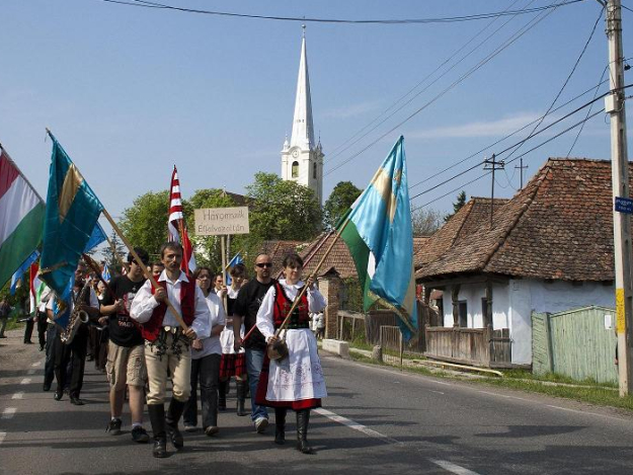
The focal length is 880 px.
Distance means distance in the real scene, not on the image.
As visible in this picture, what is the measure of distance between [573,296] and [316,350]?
53.3 feet

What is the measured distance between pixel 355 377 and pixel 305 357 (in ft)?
31.5

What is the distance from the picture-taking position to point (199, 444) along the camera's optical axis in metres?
8.65

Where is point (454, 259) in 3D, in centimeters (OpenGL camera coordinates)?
(406, -66, -2598)

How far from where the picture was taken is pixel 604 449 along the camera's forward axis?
28.1 ft

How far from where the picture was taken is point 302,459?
304 inches

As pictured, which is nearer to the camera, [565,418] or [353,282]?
[565,418]

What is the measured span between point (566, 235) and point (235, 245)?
136 ft

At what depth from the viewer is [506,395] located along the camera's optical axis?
15393 mm

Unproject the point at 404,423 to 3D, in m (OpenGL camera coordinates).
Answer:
(1.02, -2.15, -10.16)

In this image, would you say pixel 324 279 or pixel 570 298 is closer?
pixel 570 298

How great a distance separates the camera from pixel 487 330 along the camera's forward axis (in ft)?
75.6

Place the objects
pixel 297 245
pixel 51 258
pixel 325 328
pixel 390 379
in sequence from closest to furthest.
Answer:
1. pixel 51 258
2. pixel 390 379
3. pixel 325 328
4. pixel 297 245

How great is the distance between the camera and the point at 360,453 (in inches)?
316

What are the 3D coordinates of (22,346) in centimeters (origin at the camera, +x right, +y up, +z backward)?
(-936, -349, -2798)

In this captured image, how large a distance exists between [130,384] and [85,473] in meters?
1.37

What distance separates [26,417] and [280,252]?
191 ft

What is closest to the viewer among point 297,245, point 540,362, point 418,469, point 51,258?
point 418,469

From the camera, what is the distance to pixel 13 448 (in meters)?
8.45

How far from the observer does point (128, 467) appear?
7.42 metres

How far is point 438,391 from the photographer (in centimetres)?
1516

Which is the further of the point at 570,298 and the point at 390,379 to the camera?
the point at 570,298

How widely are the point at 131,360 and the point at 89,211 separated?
1.69 metres
